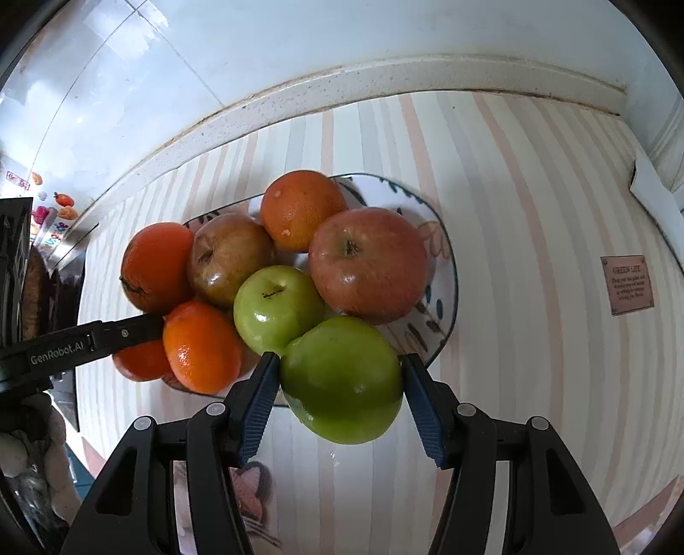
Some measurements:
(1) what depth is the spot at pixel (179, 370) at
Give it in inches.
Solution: The camera is separated from the spot at pixel (179, 370) by 5.5 in.
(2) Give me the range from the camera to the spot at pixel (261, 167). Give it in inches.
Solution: The distance from the camera to the spot at pixel (261, 167) is 9.7 in.
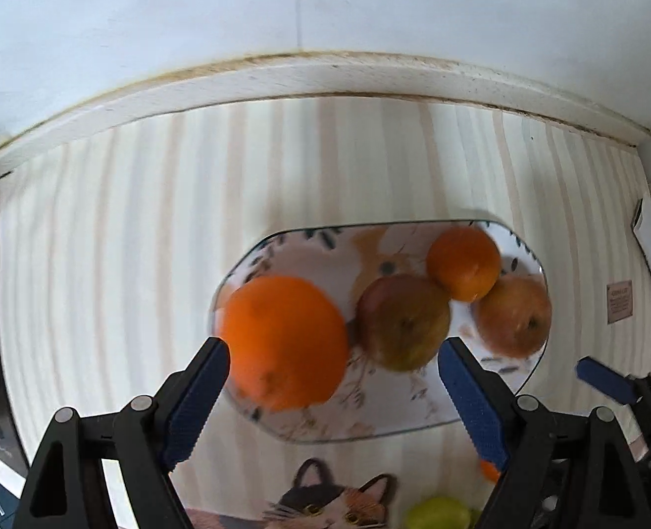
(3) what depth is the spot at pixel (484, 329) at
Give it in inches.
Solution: The camera is separated from the spot at pixel (484, 329) by 7.6 in.
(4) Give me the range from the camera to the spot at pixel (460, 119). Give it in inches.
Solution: The distance from the camera to the spot at pixel (460, 119) is 10.0 in.
